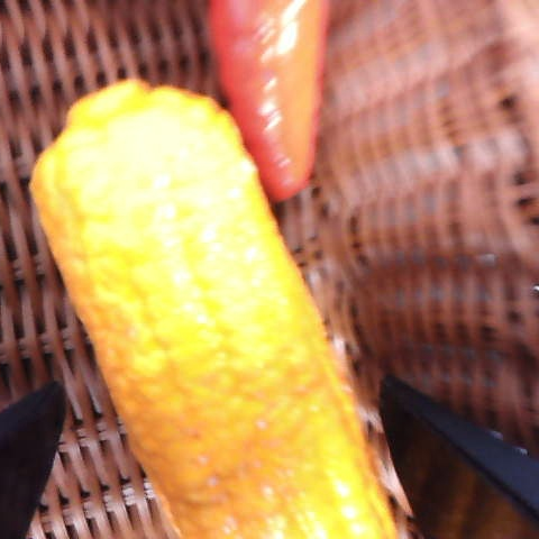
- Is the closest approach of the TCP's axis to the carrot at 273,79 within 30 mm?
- no
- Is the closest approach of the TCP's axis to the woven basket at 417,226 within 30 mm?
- no
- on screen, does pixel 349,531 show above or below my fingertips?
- below
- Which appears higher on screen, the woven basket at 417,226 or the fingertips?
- the woven basket at 417,226
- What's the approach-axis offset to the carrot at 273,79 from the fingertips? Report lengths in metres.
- 0.017 m
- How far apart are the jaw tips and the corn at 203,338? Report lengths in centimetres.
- 3.7 cm
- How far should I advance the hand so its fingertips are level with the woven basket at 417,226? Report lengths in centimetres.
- 0.7 cm
